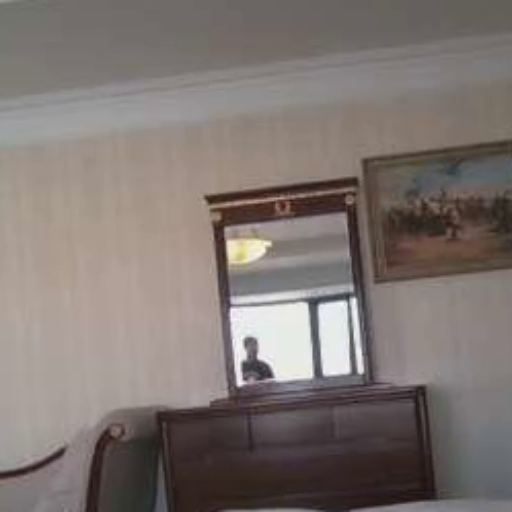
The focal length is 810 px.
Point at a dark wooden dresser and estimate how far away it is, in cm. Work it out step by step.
Position in the image: (325, 449)
Opposite edges: (165, 471), (428, 436)
Span in the image = sqrt((428 - 165)^2 + (471 - 436)^2) = 265 px
True span ≈ 112.7 cm
Depth = focal length * true span / span in the image = 810 * 112.7 / 265 = 344.5 cm
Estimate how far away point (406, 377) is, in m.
3.851
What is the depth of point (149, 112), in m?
3.966
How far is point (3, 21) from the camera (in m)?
3.183
